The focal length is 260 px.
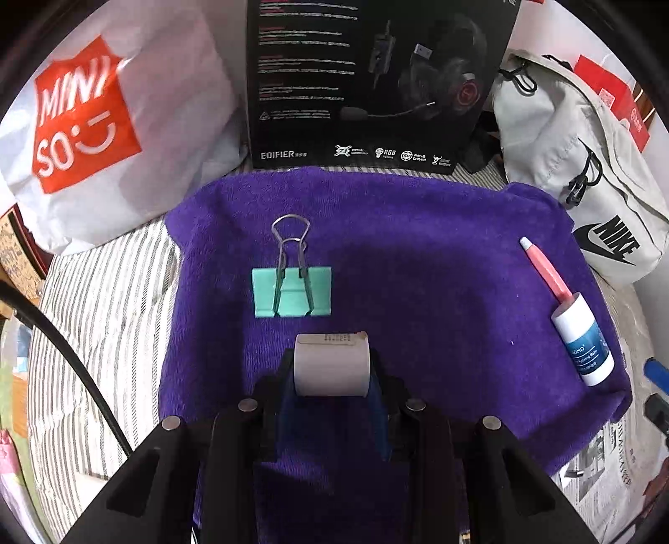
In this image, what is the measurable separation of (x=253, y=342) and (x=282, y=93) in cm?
17.3

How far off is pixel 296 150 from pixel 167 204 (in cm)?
11.5

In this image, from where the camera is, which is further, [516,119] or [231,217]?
[516,119]

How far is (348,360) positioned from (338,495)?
0.070 metres

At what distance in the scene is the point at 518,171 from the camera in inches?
8.44

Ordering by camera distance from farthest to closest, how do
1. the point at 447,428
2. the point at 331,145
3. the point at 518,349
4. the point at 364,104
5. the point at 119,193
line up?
the point at 331,145
the point at 364,104
the point at 518,349
the point at 119,193
the point at 447,428

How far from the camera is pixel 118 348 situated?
0.120m

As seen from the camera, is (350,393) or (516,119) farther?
(516,119)

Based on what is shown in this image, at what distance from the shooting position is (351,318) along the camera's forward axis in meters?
0.141

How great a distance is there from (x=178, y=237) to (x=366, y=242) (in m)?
0.120

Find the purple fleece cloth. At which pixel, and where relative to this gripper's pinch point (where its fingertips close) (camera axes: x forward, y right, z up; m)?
(417,259), offset (0.036, 0.059, 0.056)

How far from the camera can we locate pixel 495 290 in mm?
162

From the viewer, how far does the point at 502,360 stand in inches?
5.35

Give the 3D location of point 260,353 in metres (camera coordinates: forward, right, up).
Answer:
(0.126, -0.036, -0.032)

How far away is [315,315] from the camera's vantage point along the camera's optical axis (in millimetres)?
138

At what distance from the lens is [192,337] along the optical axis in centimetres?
9.9

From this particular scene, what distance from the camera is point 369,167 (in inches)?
8.70

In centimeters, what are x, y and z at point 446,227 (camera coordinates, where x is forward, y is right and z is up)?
(18.1, 9.1, 4.9)
